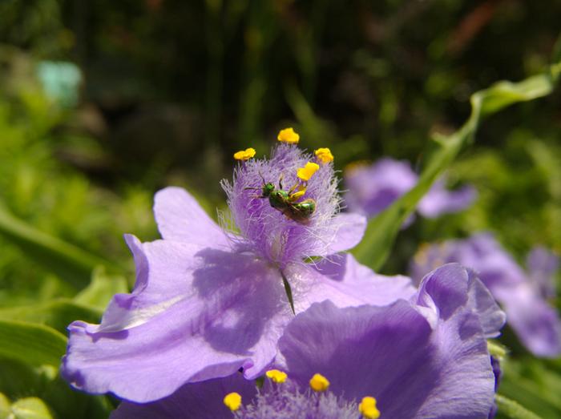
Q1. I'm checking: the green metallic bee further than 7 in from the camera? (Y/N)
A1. N

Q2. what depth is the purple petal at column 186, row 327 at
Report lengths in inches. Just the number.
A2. 3.3

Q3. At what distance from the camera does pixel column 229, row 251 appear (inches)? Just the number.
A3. 3.7

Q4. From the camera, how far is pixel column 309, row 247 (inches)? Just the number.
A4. 3.7

